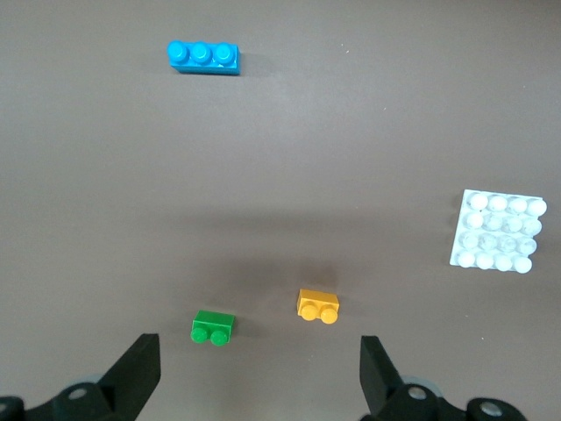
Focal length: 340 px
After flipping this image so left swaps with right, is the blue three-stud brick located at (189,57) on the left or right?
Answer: right
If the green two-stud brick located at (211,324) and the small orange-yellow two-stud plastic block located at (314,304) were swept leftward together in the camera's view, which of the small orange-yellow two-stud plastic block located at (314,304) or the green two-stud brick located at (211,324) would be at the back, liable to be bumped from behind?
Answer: the small orange-yellow two-stud plastic block
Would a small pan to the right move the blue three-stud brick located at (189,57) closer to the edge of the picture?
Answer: yes
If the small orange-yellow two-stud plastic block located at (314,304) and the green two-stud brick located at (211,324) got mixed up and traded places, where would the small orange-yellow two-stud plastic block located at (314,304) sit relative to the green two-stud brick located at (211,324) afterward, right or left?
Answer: left
